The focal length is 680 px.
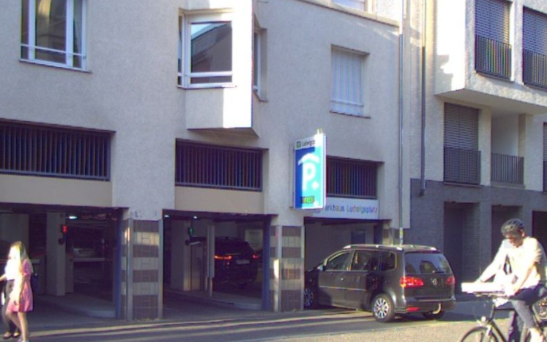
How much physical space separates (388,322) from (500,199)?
10474mm

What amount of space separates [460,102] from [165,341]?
1331cm

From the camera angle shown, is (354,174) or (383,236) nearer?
(383,236)

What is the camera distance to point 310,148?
16077 mm

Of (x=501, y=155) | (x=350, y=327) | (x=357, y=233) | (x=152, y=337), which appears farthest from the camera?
(x=501, y=155)

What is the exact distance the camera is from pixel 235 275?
21.1 m

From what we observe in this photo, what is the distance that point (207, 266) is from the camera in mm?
18278

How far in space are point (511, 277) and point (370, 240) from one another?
1187cm

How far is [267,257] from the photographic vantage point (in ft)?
54.0

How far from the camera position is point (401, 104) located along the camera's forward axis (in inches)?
769

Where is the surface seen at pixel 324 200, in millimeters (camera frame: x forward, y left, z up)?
(17680, -1283, -747)

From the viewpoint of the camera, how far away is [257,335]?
472 inches

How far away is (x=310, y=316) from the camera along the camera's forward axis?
1469 centimetres

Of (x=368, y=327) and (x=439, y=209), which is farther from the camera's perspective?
(x=439, y=209)

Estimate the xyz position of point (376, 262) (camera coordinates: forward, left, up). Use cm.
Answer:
(1543, -229, -198)

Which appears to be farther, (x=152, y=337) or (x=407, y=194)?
(x=407, y=194)

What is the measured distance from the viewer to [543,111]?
2408cm

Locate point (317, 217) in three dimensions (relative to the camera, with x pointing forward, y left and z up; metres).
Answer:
(21.41, -1.34, -1.41)

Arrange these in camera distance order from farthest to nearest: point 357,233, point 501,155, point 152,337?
1. point 501,155
2. point 357,233
3. point 152,337

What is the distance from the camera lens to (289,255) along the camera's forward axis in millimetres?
16570

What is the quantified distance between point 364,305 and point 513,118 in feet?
32.2

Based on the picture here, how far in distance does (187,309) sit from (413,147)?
8.31 m

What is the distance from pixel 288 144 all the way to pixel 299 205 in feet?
4.84
